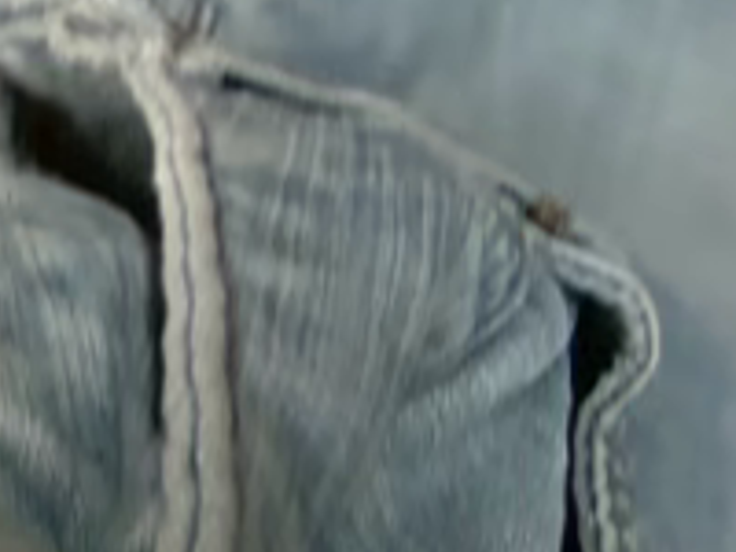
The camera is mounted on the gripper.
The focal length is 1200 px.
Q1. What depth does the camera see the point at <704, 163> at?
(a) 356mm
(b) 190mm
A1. (a) 356mm

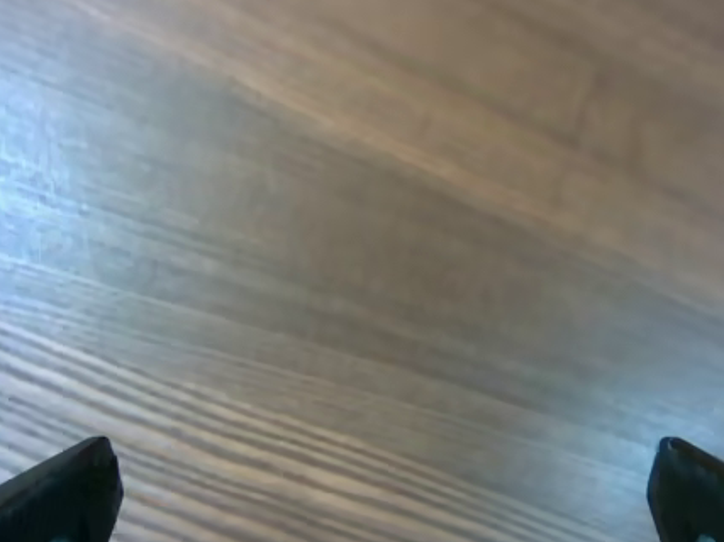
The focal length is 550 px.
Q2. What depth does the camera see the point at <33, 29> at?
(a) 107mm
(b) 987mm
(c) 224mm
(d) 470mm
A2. (c) 224mm

